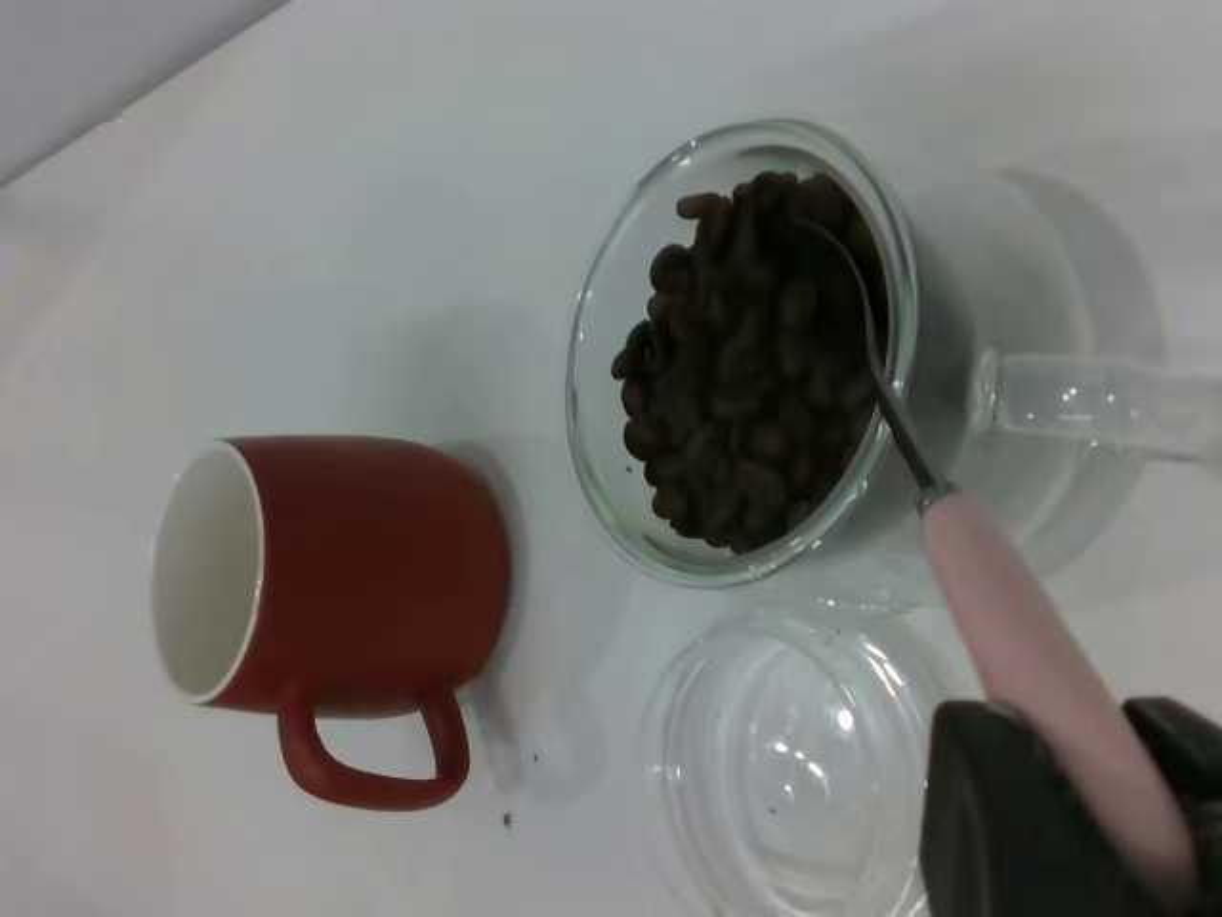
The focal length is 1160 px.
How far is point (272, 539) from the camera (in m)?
0.325
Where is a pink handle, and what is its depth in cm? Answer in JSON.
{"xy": [1033, 667], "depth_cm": 12.2}
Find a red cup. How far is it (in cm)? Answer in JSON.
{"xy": [333, 568], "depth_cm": 33.6}
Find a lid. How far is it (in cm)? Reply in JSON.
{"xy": [787, 725], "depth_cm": 29.9}
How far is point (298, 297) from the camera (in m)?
0.517
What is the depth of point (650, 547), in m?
0.237
